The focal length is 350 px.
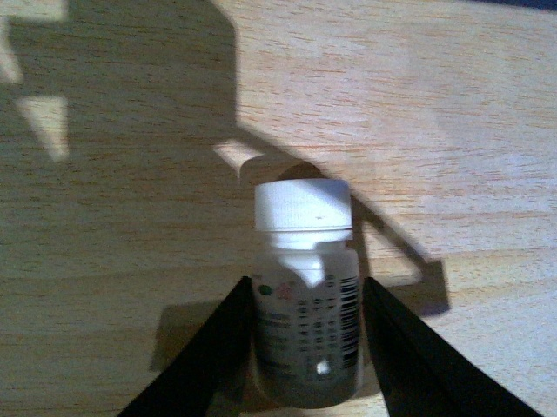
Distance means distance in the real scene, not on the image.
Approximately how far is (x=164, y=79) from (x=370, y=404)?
0.411ft

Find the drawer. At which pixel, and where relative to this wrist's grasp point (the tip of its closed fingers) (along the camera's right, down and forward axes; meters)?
[452,122], offset (0.055, -0.055, 0.023)

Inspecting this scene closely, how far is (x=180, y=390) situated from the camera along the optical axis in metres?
0.060

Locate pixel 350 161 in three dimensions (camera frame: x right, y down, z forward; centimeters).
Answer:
(2.4, -1.7, 11.7)

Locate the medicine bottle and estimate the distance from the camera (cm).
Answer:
[303,208], 8.4 cm

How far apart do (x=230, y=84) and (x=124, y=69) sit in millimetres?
33

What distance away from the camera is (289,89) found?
114 millimetres

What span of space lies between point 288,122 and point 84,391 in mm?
103

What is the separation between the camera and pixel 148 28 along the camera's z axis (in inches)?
4.27

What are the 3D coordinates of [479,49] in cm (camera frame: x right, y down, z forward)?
(7.4, -6.0, 12.7)

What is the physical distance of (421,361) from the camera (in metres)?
0.068

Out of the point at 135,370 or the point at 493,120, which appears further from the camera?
the point at 493,120

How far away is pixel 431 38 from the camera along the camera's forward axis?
0.123 m

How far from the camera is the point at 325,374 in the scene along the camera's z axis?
0.083 m

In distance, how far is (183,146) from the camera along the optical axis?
0.356 ft

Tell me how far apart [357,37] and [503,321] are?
4.49 inches

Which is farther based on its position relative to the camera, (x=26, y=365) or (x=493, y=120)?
(x=493, y=120)

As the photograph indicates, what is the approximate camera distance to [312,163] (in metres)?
0.115
